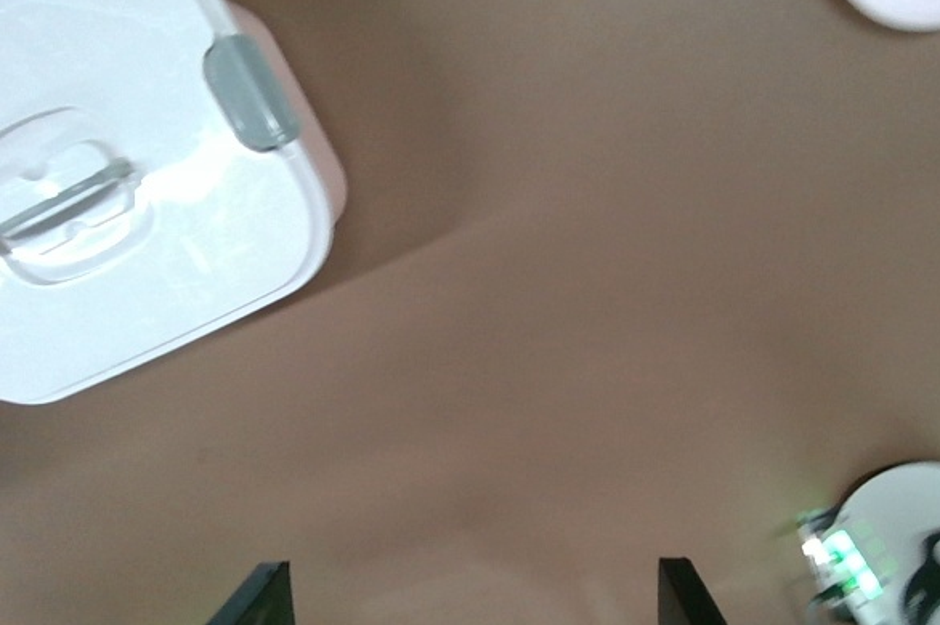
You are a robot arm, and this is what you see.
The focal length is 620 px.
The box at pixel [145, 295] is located 0.39m from the end effector's fingertips.
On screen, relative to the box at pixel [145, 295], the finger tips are lower.
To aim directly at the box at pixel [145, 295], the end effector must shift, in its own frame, up.
